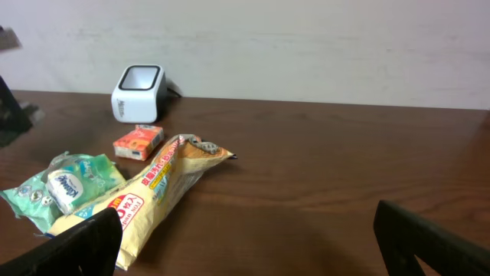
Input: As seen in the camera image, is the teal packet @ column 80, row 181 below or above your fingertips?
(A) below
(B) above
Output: B
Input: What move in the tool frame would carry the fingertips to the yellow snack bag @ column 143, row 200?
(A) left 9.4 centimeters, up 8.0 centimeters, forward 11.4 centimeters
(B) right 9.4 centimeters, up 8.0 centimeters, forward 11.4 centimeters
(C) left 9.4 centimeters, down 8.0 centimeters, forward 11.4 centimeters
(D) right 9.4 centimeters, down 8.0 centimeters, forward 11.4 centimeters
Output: C
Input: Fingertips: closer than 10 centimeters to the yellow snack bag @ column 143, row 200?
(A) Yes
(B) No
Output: B
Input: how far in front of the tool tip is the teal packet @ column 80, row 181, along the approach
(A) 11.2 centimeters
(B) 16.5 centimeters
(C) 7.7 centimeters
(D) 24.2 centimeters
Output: B
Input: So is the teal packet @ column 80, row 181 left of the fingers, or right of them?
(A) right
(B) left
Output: B
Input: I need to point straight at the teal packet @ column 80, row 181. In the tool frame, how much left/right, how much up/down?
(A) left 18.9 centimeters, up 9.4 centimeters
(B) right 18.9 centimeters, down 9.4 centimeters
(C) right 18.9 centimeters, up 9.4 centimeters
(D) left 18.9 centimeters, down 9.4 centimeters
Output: D
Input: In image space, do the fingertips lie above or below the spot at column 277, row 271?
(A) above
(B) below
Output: A
